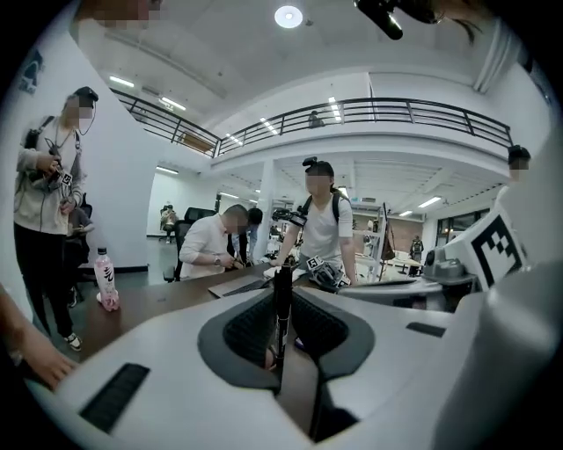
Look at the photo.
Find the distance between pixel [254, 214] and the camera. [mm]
1636 mm
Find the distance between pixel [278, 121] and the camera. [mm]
2772 mm
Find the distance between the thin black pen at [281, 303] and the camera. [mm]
102 mm
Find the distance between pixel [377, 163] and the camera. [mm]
2241 mm
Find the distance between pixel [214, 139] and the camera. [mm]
3719 mm
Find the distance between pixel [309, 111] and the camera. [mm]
2375 mm
